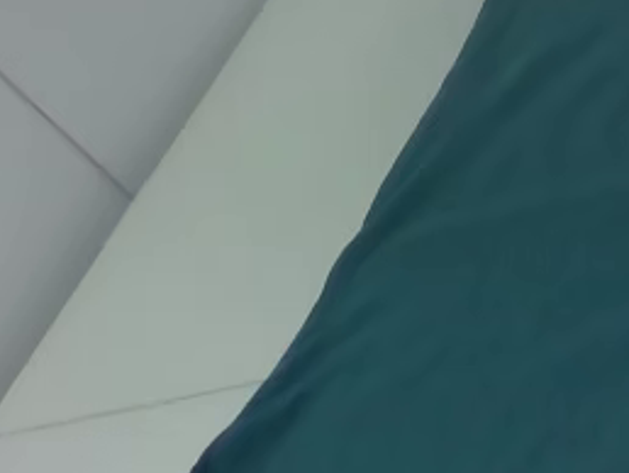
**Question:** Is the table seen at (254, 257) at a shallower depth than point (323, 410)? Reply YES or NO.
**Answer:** NO

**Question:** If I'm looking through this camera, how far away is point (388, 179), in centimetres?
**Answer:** 72.8 centimetres

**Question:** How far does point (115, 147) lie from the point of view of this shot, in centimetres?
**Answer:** 106.8 centimetres

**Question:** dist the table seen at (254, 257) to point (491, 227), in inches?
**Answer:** 8.2 inches

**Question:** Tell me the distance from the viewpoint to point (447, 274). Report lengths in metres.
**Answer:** 0.624 metres

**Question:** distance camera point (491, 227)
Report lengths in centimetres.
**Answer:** 62.4 centimetres

